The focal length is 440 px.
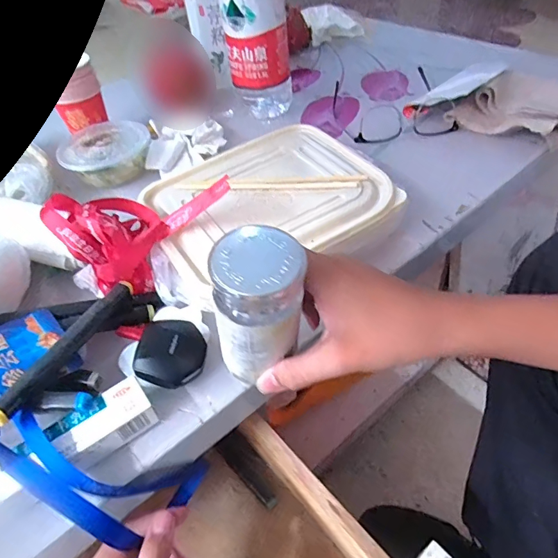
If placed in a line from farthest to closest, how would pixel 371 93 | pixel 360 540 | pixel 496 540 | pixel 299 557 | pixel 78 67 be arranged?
pixel 371 93, pixel 78 67, pixel 496 540, pixel 299 557, pixel 360 540

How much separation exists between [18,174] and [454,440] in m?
0.734

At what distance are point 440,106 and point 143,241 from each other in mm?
414

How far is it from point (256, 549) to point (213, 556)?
0.129 ft

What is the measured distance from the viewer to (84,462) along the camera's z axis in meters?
0.294

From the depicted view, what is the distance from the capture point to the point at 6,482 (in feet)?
0.918

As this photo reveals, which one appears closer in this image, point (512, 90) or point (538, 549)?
point (538, 549)

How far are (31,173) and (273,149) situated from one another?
273 mm

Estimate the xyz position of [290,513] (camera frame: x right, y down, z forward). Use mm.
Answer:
(11, 228, 429)

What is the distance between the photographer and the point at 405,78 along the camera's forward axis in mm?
663

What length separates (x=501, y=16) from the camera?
1.955m

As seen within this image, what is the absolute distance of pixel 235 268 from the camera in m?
0.249

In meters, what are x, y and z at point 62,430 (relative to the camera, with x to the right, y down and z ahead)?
(-0.151, 0.105, 0.306)

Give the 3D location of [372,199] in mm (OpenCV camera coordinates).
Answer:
(91, -77, 425)

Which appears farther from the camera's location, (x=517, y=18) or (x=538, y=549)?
(x=517, y=18)

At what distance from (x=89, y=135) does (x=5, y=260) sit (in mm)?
251

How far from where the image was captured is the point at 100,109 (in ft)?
1.923

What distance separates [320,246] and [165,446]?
0.207 metres

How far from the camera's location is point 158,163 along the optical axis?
555mm

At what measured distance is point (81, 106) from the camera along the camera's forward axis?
571 millimetres

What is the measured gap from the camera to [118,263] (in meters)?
0.383

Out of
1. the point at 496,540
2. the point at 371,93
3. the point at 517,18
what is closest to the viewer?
the point at 496,540

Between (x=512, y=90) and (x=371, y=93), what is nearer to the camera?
(x=512, y=90)
